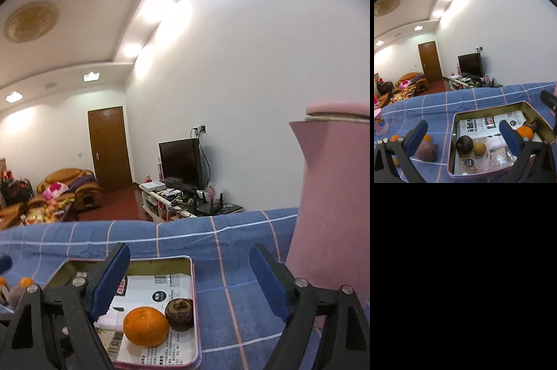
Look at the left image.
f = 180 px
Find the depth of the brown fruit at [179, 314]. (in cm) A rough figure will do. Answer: About 15 centimeters.
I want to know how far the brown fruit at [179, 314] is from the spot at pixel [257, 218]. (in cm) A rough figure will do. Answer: roughly 19 centimeters
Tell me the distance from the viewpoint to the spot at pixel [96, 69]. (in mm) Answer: 2873 millimeters.
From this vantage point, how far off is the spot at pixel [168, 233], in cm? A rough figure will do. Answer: Looks like 27 centimeters.
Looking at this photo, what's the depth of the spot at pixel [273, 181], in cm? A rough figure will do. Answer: Depth: 106 centimeters.
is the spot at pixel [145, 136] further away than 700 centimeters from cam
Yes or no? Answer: No
